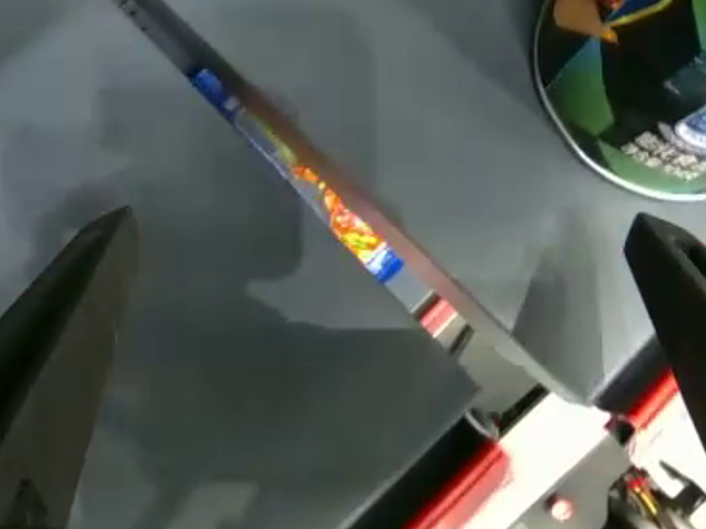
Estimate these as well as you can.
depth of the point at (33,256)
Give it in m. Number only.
0.142
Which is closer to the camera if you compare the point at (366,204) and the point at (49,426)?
point at (49,426)
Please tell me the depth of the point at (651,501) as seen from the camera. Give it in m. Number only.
0.690
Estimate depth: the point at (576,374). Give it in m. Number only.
0.142
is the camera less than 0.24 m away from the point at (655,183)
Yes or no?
yes
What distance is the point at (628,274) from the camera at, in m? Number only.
0.146
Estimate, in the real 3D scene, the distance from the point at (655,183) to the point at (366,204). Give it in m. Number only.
0.065
